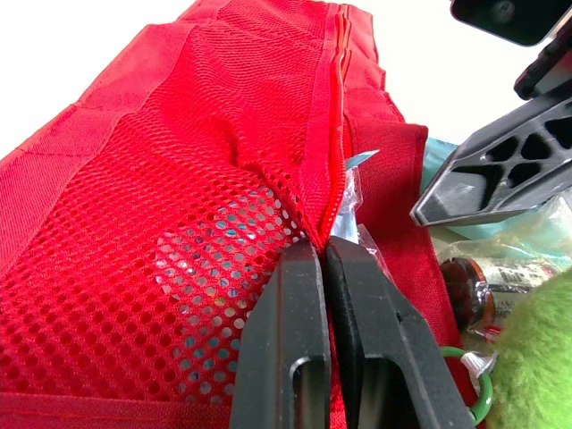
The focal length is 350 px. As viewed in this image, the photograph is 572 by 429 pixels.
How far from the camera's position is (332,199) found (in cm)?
10.7

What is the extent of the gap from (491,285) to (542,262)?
33 millimetres

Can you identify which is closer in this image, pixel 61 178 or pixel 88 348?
pixel 88 348

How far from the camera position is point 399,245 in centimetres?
13.3

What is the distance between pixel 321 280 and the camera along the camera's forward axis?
0.072 m

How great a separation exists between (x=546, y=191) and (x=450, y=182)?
3.0 centimetres

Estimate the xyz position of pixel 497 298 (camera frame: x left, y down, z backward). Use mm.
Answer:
(-75, 30, -124)

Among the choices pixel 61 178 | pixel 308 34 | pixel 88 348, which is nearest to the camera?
pixel 88 348

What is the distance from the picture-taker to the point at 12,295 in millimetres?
90

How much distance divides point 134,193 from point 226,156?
0.035 m

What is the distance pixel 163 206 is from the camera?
4.54 inches

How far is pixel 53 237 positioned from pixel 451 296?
136 millimetres

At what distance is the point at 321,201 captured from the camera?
0.351ft

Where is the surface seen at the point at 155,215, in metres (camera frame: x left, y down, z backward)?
(0.042, 0.000, -0.113)

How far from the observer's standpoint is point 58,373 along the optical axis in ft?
0.265

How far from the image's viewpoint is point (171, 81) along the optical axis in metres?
0.164

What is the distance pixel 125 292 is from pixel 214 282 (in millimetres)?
24

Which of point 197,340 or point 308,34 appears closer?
point 197,340

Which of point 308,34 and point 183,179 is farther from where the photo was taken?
point 308,34

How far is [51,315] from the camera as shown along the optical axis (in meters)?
0.089

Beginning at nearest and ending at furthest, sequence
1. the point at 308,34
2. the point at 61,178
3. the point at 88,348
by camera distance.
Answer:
the point at 88,348
the point at 61,178
the point at 308,34

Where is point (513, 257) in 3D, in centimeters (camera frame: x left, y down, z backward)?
(-9.3, 1.8, -14.3)

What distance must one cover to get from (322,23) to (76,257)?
203 millimetres
